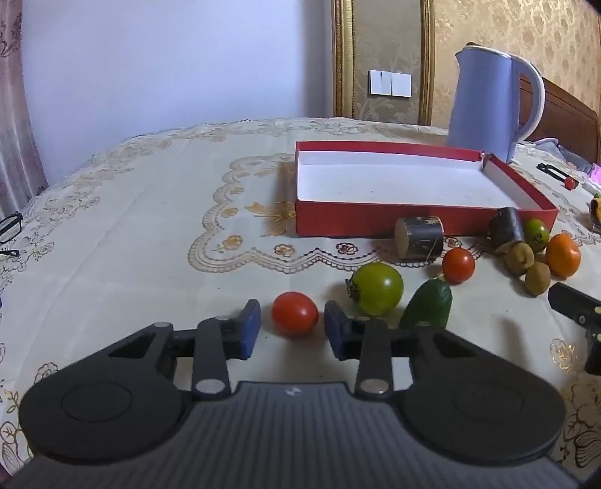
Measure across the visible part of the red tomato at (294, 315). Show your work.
Actual span: about 2.5 cm
Opposite edges: (294, 292), (294, 335)
Apparent span = 335 - 292 = 43 px
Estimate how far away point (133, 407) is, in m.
0.047
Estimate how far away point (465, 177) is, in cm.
35.5
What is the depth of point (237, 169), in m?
0.390
